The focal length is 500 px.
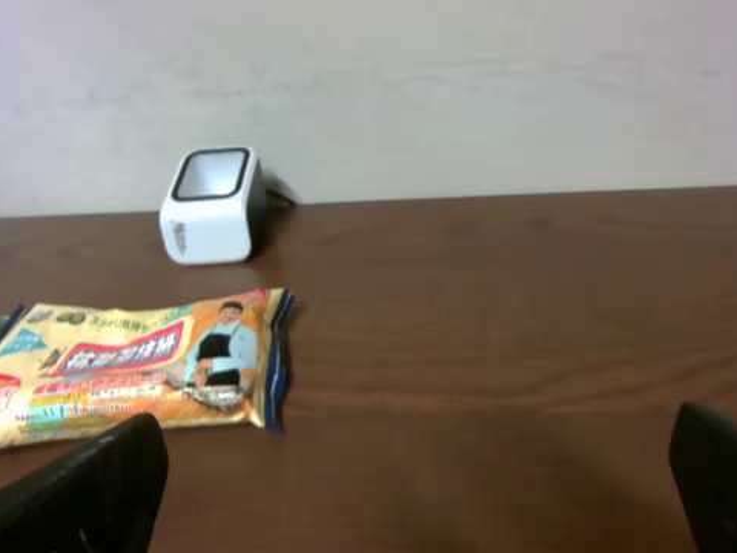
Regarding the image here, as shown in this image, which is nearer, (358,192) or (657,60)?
(657,60)

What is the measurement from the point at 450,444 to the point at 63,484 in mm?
248

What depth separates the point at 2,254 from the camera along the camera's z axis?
60.6 centimetres

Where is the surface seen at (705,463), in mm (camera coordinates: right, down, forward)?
(57, 32, 80)

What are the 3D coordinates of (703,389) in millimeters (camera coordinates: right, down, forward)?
(215, 73, 302)

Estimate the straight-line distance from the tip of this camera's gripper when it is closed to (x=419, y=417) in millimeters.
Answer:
229

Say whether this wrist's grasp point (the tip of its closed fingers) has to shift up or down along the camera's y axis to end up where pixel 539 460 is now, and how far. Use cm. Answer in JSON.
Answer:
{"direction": "down", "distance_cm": 7.0}

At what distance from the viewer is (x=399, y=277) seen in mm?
461

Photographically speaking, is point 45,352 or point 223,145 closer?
point 45,352

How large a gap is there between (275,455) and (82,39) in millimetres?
513

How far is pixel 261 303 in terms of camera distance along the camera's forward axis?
0.379m

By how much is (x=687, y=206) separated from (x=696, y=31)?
0.177 m

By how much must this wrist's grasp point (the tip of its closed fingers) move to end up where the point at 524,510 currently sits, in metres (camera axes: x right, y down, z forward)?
(0.073, 0.087, 0.156)

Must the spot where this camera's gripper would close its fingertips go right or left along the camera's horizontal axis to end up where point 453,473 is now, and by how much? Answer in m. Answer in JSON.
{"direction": "right", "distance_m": 0.040}

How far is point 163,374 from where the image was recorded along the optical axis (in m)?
0.319

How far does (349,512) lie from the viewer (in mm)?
266

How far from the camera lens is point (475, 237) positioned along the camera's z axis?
0.508 meters

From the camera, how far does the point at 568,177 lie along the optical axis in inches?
22.34

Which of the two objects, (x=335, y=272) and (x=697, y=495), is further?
(x=335, y=272)

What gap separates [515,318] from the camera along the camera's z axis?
38.8 centimetres

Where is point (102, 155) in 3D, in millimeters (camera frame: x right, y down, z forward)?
(-324, -147, 633)

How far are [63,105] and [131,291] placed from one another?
0.887 feet

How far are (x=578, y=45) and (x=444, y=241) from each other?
24.5 centimetres

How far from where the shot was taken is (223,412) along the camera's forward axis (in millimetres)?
309

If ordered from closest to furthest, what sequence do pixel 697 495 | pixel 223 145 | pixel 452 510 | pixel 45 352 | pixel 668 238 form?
pixel 697 495 → pixel 452 510 → pixel 45 352 → pixel 668 238 → pixel 223 145

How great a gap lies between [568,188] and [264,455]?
0.455m

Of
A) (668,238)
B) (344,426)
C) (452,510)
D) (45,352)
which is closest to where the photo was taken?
(452,510)
